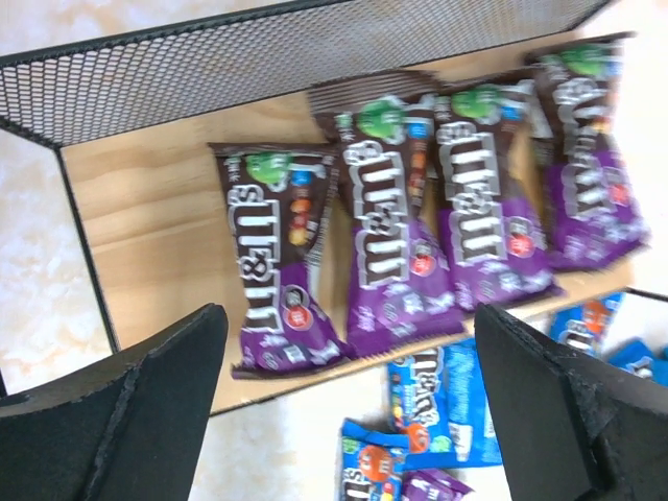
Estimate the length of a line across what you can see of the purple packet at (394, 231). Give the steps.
Physical size ~ 13.0 cm
Opposite edges: (370, 76), (412, 341)
Size in pixels = sqrt((412 - 370)**2 + (341 - 76)**2) = 268 px
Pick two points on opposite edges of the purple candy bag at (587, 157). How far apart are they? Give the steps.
Physical size ~ 11.6 cm
Opposite edges: (576, 40), (599, 269)
Size in pixels = sqrt((599 - 576)**2 + (269 - 40)**2) = 230 px
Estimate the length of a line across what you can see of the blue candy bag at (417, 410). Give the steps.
Physical size ~ 5.0 cm
Opposite edges: (391, 414), (446, 407)
Size in pixels = sqrt((446 - 391)**2 + (414 - 407)**2) = 55 px
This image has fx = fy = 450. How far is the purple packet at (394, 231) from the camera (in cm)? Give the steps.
Distance from the camera = focal length * physical size / size in pixels = 450 * 13.0 / 268 = 21.8 cm
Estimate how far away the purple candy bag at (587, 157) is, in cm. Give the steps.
Distance from the camera = focal length * physical size / size in pixels = 450 * 11.6 / 230 = 22.7 cm
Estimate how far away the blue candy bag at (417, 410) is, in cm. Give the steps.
Distance from the camera = focal length * physical size / size in pixels = 450 * 5.0 / 55 = 40.9 cm
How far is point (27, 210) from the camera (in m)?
0.374
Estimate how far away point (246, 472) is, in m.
0.407
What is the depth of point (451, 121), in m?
0.213
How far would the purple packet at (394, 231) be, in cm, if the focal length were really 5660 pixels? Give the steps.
Distance from the camera = focal length * physical size / size in pixels = 5660 * 13.0 / 268 = 274.6 cm
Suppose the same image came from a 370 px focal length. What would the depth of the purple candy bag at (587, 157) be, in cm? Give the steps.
Distance from the camera = focal length * physical size / size in pixels = 370 * 11.6 / 230 = 18.7 cm
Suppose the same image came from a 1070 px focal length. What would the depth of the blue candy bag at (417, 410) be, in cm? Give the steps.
Distance from the camera = focal length * physical size / size in pixels = 1070 * 5.0 / 55 = 97.3 cm
